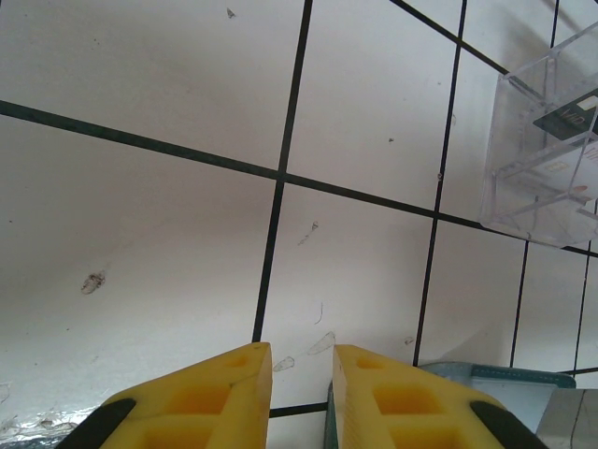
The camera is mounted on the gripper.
- Next, the distance between the dark card @ <565, 121> and pixel <199, 201>. (in cm)
= 20.2
- Next, the distance between pixel <347, 383> and pixel <498, 157>. (in cm)
= 21.0
- Next, the distance between pixel <402, 174> and pixel <205, 309>. (in cm)
= 11.8
- Next, the distance between pixel <513, 110> and pixel <335, 189>. (in cm)
= 14.0
- Is pixel <199, 201> or pixel <513, 110> the nearer one?
= pixel <199, 201>
- Assess if pixel <205, 309> is at a larger distance from the camera than pixel <335, 189>. Write 1 for yes and 0 for no.
= 0
- whether pixel <347, 383> is farther from the viewer than pixel <498, 157>
Write 1 for yes and 0 for no.
= 0
